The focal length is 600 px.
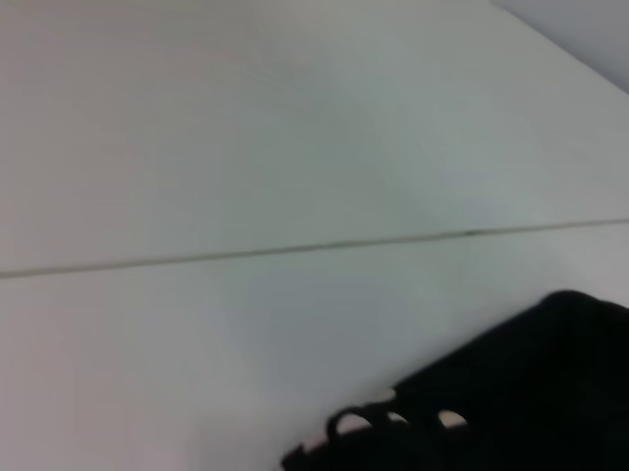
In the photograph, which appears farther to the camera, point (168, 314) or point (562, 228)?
point (562, 228)

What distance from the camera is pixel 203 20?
1.710 feet

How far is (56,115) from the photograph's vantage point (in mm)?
347

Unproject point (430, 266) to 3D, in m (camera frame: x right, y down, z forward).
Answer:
(0.072, 0.016, 0.353)

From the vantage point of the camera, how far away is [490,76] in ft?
2.172

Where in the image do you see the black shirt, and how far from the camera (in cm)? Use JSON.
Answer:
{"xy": [550, 392], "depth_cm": 28.6}

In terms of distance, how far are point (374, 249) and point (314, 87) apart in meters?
0.195

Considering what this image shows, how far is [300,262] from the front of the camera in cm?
31.7

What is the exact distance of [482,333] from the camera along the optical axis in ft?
1.051

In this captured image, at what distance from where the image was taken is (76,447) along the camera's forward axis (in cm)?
20.7

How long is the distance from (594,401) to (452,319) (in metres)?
0.076

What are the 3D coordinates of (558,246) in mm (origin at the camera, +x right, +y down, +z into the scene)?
(174, 6, 419)

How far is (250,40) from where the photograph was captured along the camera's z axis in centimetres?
52.0

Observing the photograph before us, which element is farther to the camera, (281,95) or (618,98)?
(618,98)

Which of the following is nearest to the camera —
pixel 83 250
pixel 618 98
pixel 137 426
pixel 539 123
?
pixel 137 426

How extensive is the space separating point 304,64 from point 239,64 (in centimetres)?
6.8

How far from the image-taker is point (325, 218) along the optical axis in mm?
355

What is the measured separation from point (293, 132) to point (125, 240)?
170 mm
